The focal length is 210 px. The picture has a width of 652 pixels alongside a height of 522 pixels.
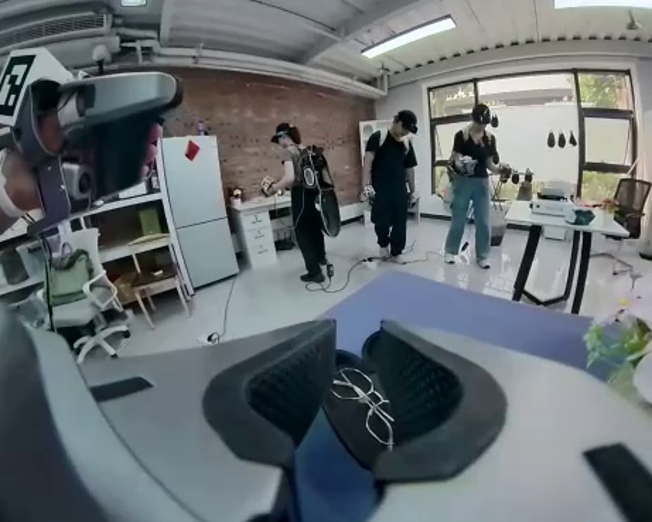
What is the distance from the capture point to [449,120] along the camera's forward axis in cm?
298.1

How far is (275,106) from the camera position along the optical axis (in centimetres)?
265.0

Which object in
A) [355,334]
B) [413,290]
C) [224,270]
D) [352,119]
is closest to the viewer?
[355,334]

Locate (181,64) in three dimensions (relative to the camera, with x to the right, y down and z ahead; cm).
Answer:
(-178.5, -212.0, 161.4)

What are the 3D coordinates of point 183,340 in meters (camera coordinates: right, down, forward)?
(-1.137, 0.659, 1.583)

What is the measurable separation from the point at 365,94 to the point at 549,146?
134.67 inches

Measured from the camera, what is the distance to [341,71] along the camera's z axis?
2.949 metres

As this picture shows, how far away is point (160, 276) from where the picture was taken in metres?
1.631

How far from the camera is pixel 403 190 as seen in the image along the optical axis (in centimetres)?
194.2

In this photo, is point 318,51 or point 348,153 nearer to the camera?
point 318,51

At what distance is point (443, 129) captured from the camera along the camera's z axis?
315.5cm

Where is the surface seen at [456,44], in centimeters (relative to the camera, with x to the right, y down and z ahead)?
(181.3, -306.5, 173.9)

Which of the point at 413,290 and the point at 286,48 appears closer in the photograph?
the point at 413,290

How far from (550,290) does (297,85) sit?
423.2cm

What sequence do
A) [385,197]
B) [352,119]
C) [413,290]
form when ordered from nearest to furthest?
[413,290]
[385,197]
[352,119]

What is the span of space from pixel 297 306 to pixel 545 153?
4.137 meters

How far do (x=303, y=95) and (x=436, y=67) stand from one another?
2382 millimetres

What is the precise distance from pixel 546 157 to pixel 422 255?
2.696 metres

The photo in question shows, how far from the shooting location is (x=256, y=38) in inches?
72.32

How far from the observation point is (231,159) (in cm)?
258.6

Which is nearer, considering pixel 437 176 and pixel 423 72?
pixel 423 72

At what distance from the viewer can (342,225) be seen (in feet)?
13.424

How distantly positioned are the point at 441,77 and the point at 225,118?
366.8cm
